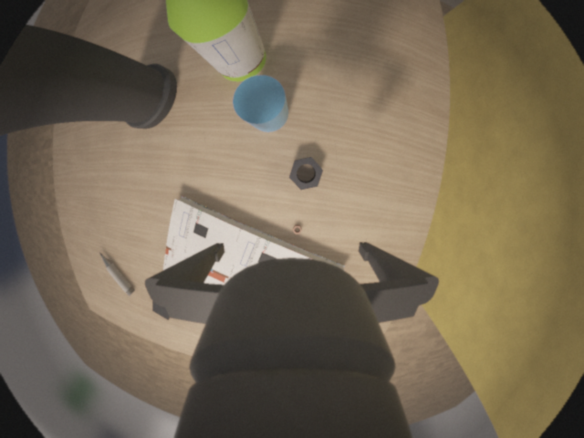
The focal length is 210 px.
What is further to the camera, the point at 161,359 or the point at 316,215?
the point at 161,359

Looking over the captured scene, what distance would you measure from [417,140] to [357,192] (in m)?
0.105

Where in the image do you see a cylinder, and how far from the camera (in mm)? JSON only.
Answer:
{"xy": [261, 103], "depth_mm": 146}

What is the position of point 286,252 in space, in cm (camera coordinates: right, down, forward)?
(-0.7, 3.9, 23.8)

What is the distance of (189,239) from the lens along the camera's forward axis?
23.7 cm

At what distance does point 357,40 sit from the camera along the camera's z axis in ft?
0.564

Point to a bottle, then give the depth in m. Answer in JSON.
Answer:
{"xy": [220, 35], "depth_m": 0.096}

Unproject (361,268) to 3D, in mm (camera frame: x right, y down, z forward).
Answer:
(95, 68, 263)

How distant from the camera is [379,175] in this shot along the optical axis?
224 mm

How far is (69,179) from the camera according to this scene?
0.229 meters

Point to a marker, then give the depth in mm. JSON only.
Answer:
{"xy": [118, 276], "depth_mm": 272}

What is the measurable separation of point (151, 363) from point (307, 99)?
2.529 metres

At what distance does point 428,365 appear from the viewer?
1.294 m

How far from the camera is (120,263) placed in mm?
278

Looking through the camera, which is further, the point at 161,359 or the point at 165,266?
the point at 161,359

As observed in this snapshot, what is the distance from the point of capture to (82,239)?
26.9 centimetres

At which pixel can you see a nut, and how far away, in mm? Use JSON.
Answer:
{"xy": [306, 184], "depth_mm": 214}

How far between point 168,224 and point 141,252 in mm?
85

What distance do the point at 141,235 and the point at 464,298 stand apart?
76.9 centimetres

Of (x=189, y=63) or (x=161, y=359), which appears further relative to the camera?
(x=161, y=359)

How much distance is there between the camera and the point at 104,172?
0.746 ft
